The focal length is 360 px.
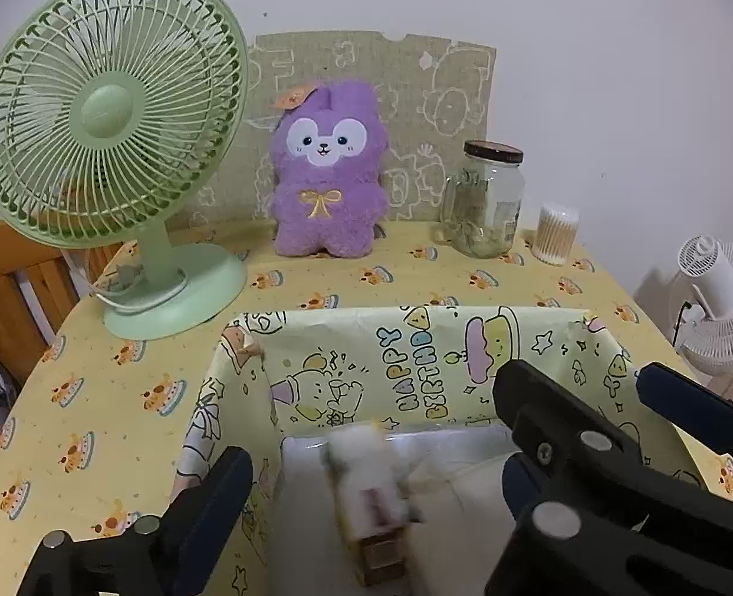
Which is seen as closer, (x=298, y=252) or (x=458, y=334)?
(x=458, y=334)

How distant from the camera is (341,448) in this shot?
0.12 meters

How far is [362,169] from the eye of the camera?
1.304 ft

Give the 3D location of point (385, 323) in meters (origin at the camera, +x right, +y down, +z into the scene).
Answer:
(0.009, 0.012, 0.169)

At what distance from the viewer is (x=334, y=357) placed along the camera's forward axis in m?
0.17

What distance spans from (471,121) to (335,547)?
514 millimetres

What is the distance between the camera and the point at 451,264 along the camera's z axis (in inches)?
16.75

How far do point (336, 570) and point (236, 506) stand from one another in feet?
0.32

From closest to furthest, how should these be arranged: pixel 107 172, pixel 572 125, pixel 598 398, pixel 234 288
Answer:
1. pixel 598 398
2. pixel 107 172
3. pixel 234 288
4. pixel 572 125

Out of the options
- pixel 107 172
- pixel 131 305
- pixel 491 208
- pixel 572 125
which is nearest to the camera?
pixel 107 172

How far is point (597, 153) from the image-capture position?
0.48 metres

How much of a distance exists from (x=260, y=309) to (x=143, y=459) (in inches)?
7.15

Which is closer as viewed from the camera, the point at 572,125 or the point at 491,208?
the point at 491,208

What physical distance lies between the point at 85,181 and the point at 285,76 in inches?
12.50

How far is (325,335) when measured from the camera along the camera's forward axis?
0.17m

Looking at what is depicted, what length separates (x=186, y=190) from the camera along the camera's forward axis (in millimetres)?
262

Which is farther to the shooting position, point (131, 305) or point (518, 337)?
point (131, 305)

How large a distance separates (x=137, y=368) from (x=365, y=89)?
0.40 meters

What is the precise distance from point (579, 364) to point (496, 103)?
1.379 feet

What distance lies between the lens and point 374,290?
0.37 metres

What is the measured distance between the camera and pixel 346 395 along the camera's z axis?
0.610 ft

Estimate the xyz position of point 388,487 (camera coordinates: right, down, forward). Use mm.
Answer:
(7, 64, 111)

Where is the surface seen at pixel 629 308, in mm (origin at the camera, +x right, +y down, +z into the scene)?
(324, 1, 365)
